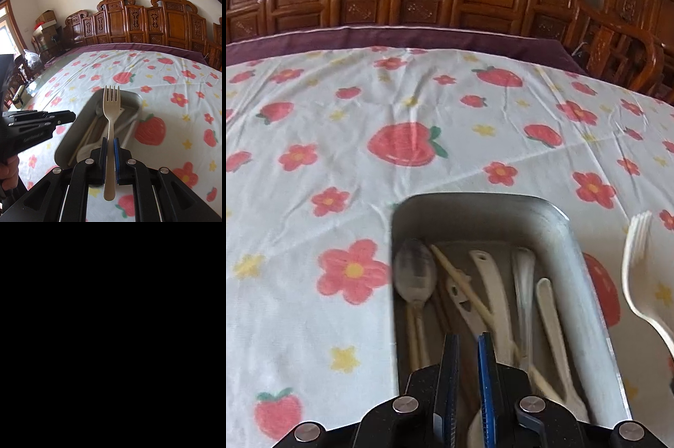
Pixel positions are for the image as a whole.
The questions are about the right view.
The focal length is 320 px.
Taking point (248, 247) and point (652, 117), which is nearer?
point (248, 247)

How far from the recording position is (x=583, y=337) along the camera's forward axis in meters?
0.182

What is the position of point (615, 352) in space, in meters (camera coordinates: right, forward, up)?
(0.128, 0.208, -0.097)

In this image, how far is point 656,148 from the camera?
0.431m

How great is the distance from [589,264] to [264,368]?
270 millimetres

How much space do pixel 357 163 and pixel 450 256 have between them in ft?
0.454

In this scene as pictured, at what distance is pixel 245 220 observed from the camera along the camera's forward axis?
0.245 m

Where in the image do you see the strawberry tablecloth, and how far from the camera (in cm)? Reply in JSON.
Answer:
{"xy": [261, 169], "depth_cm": 28.7}

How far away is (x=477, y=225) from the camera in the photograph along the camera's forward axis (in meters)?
0.239

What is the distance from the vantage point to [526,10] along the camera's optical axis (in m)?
0.977

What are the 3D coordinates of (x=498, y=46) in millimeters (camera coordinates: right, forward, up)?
(144, 904, 576)

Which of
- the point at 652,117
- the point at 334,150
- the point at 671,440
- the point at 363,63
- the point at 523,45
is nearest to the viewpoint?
the point at 671,440

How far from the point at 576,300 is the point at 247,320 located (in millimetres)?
232

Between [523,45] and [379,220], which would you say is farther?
[523,45]

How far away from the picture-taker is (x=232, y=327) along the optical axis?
18.4 centimetres

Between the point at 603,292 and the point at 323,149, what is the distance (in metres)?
0.305

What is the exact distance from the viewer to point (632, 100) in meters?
0.548

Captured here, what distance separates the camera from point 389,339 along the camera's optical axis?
198mm
